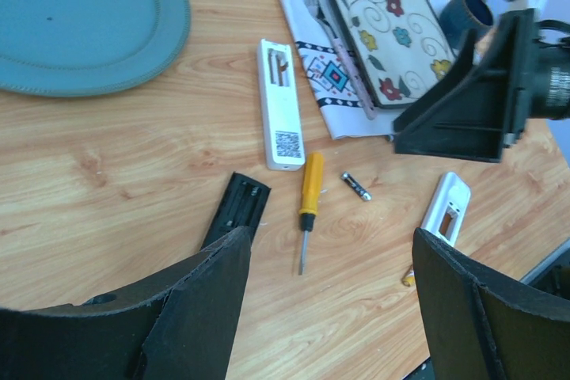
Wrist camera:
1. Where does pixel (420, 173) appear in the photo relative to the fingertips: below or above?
above
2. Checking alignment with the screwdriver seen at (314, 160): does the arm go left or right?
left
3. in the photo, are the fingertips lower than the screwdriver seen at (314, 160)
yes
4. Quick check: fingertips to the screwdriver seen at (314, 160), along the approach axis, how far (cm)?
17.4
